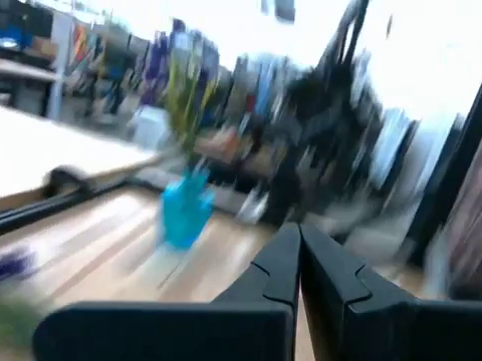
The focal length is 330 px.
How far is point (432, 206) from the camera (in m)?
0.756
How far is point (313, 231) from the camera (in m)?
0.097
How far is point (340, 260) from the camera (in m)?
0.077
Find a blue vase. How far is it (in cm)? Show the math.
Location: (186, 199)
Endpoints: (185, 248), (188, 174)
Span in pixels = √((188 - 185)² + (248 - 174)²) = 74 px
Real span ≈ 12.7 cm
Depth = focal length × real span / span in pixels = 330 × 12.7 / 74 = 56.6 cm
